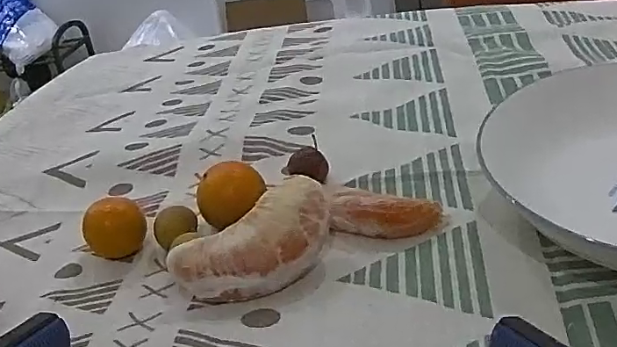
Printing this photo line by line beginning at the top, would the peeled pomelo segment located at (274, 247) start printing later than the dark round fruit located at (312, 155)? Return JSON.
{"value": "yes"}
Suppose the image is mirrored top-to-bottom; is the peeled pomelo segment then positioned lower in it than the dark round fruit located at (312, 155)? Return JSON.
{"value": "no"}
